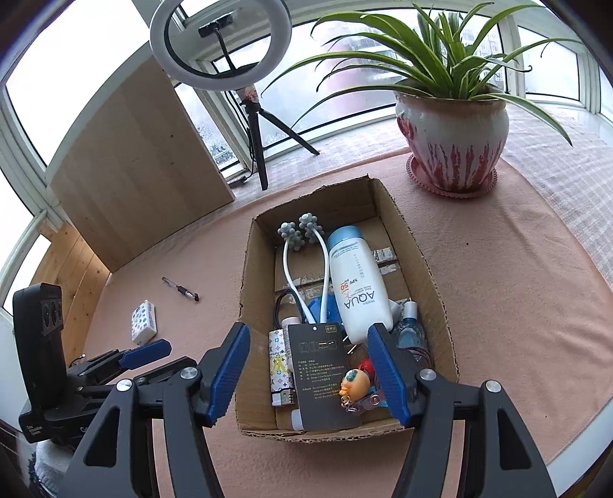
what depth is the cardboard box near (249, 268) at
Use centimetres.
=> Around 25.6 cm.
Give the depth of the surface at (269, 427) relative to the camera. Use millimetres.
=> Around 179 mm.
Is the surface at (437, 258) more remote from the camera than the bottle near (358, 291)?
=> Yes.
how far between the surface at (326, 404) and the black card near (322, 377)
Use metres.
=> Around 0.023 m.
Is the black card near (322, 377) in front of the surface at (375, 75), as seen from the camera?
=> Yes.
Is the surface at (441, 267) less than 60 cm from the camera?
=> Yes.
